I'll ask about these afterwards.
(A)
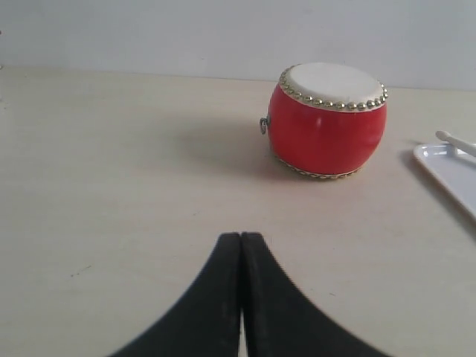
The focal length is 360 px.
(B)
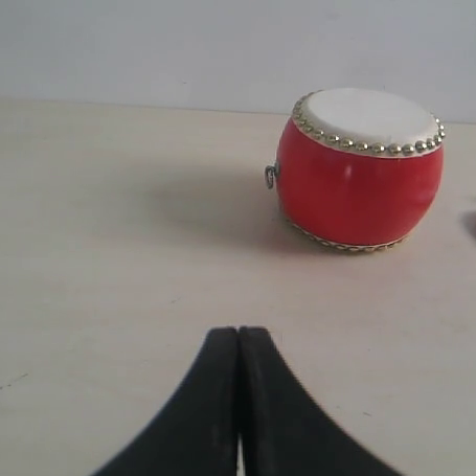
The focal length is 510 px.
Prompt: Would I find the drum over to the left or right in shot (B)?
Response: Right.

